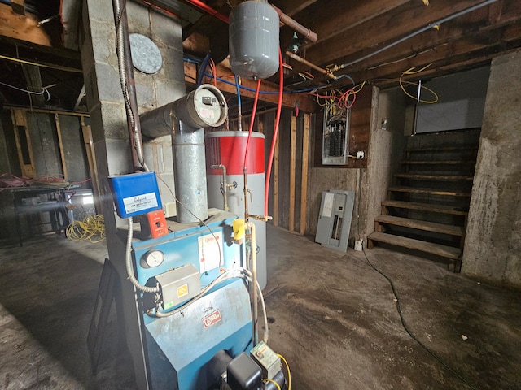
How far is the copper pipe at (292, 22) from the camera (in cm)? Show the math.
Edges: (272, 6), (317, 37)
Actual span ≈ 37.6 cm
Apparent span = sqrt((317 - 272)^2 + (37 - 6)^2) = 55 px
Focal length ≈ 210 px
Distance = focal length * actual span / apparent span = 210 * 37.6 / 55 = 143.6 cm
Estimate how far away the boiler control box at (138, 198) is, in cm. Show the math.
Edges: (112, 198), (158, 187)
Actual span ≈ 17.0 cm
Apparent span = sqrt((158 - 112)^2 + (198 - 187)^2) = 47 px
Distance = focal length * actual span / apparent span = 210 * 17.0 / 47 = 76.0 cm
